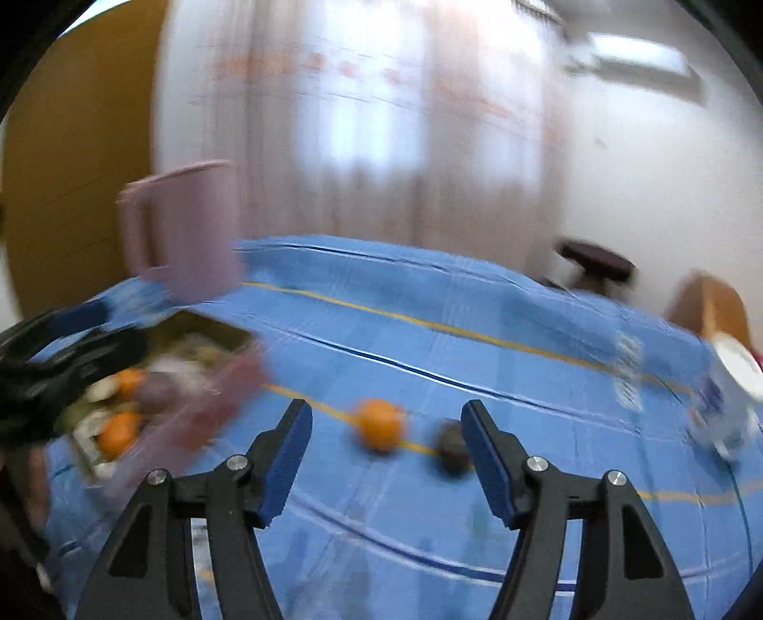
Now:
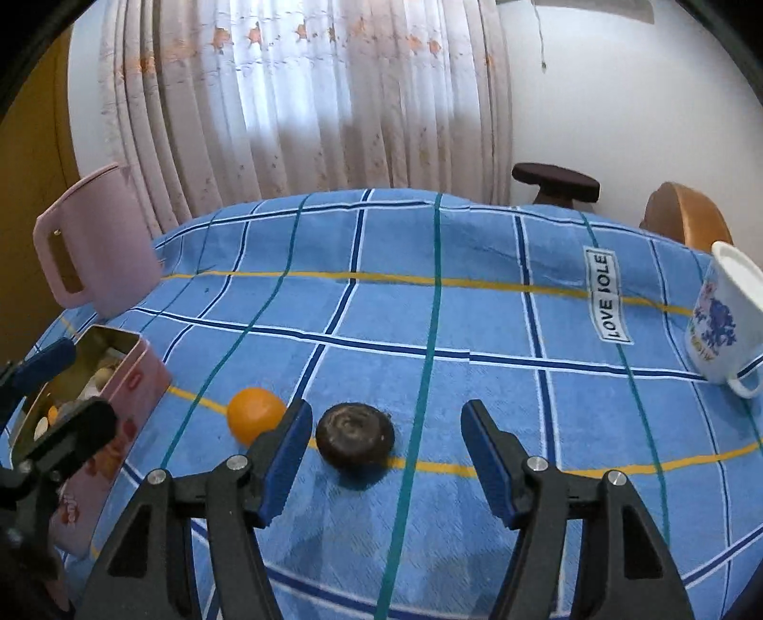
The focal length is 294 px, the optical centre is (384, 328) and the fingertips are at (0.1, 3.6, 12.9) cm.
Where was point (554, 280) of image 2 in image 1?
[592, 356]
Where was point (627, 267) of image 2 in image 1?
[649, 353]
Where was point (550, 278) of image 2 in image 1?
[588, 354]
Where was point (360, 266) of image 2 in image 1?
[451, 321]
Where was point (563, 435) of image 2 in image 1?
[588, 465]
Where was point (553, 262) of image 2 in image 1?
[592, 342]
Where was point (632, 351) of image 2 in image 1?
[642, 417]
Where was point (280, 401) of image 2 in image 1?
[399, 412]
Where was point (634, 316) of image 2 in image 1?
[648, 391]
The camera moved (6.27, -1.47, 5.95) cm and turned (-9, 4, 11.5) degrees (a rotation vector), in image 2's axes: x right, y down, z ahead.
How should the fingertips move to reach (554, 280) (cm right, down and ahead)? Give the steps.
Match in image 1: (592, 356)
Lens distortion: too large to triangulate
Estimated depth ≈ 21.9 cm
Right of the camera ≈ 14.6 cm
Down from the camera ≈ -4.1 cm
Offset = (right, down, depth) − fingertips = (14.6, -4.1, 21.9) − (0.1, 3.6, 12.9) = (14.5, -7.7, 9.0) cm
Between the fingers? no
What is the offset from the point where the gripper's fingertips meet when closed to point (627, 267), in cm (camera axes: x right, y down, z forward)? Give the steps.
Match in image 1: (649, 353)
Lens distortion: too large to triangulate
Estimated depth ≈ 19.6 cm
Right of the camera ≈ 22.3 cm
Down from the camera ≈ -5.6 cm
Offset = (right, down, depth) − fingertips = (22.3, -5.6, 19.6) − (0.1, 3.6, 12.9) = (22.2, -9.2, 6.7) cm
Between the fingers? no
